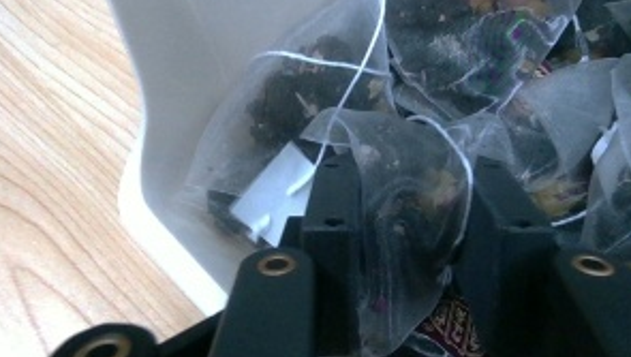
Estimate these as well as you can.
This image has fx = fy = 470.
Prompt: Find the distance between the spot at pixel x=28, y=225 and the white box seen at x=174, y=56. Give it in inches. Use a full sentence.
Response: The spot at pixel x=28, y=225 and the white box seen at x=174, y=56 sit about 4.1 in from each other.

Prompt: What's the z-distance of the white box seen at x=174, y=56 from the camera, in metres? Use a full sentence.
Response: In this image, the depth of the white box seen at x=174, y=56 is roughly 0.103 m.

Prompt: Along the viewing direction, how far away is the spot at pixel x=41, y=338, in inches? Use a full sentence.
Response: The estimated depth of the spot at pixel x=41, y=338 from the camera is 5.8 in.

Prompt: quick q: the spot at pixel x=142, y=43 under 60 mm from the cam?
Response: no

